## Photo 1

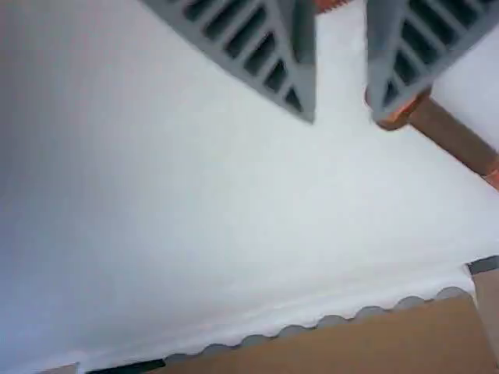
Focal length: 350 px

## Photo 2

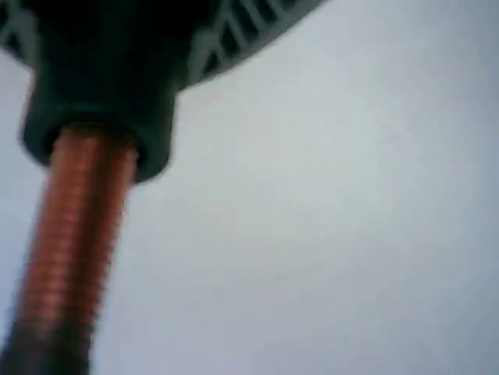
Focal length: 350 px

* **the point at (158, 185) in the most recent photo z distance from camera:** 259mm
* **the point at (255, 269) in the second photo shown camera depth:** 224mm
